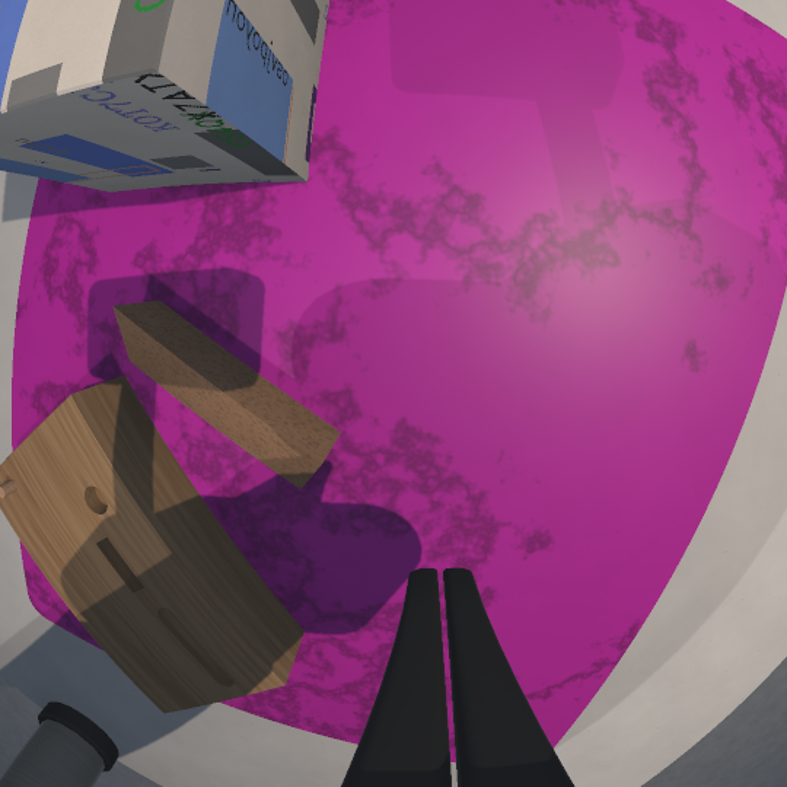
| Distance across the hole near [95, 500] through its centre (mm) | 15 |
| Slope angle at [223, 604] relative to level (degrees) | 89 |
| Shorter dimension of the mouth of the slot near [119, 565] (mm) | 11 |
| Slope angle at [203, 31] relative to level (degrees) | 90 |
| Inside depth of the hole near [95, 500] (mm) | 10 |
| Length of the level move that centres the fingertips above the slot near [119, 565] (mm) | 170 |
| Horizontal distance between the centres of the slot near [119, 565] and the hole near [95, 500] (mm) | 37 |
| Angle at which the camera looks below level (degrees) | 76 |
